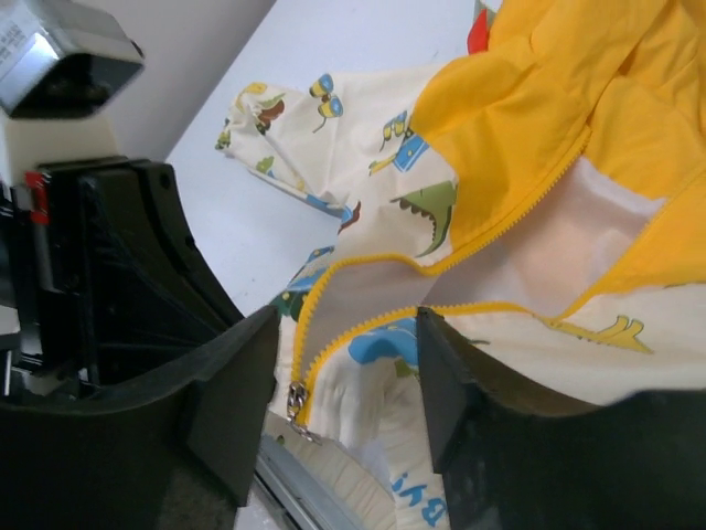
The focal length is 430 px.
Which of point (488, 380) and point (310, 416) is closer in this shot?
point (488, 380)

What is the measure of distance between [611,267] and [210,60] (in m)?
0.61

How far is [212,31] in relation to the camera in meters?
0.62

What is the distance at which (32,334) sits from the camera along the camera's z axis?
184 mm

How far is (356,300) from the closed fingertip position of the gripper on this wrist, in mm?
92

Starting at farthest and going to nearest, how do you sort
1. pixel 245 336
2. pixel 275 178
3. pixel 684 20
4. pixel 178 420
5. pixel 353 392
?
1. pixel 275 178
2. pixel 684 20
3. pixel 353 392
4. pixel 245 336
5. pixel 178 420

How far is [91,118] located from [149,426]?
184 millimetres

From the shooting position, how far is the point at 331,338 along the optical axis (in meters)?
0.21

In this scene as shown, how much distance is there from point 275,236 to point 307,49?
260 mm

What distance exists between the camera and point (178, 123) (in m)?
0.64

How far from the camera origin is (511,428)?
0.184ft

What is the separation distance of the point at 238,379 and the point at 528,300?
252 mm

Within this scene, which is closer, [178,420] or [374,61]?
[178,420]

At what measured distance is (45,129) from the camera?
176 mm

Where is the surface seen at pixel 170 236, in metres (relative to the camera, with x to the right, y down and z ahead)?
(-0.094, -0.012, 0.210)

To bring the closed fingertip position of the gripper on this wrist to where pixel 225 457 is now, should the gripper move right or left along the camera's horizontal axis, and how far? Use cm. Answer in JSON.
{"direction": "left", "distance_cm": 2.5}

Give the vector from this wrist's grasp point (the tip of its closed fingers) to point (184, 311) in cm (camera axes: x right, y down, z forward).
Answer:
(-7.5, 0.4, 4.7)

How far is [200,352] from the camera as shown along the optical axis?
10.0cm

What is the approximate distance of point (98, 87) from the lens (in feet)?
0.59

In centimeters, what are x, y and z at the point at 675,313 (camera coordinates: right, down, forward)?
(16.2, 2.6, 22.2)

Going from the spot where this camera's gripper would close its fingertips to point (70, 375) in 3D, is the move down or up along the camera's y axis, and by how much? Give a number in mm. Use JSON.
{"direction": "down", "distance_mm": 34}

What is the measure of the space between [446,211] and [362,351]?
150 millimetres

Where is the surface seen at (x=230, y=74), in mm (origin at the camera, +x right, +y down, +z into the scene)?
(-189, -266, 610)

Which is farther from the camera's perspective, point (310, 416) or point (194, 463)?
point (310, 416)

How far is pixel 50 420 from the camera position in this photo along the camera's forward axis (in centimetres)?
4.3

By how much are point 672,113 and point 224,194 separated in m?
0.44

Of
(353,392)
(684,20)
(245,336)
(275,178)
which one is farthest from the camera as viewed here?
(275,178)
